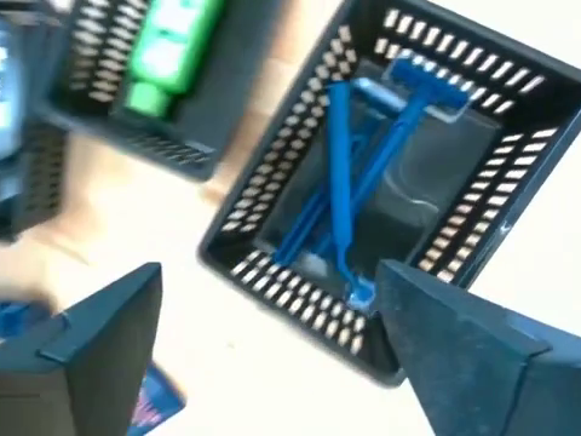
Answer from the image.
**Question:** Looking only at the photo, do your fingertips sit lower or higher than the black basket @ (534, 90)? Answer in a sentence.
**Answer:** The fingertips are lower in the photo.

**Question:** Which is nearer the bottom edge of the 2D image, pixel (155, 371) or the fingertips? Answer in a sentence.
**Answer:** Pixel (155, 371) is nearer the bottom of the 2D image than the fingertips.

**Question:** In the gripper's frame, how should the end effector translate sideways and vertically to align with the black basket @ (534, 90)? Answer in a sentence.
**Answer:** Shift 120 mm right and 48 mm up.

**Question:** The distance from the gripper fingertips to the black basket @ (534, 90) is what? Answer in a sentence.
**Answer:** That's about 156 mm.

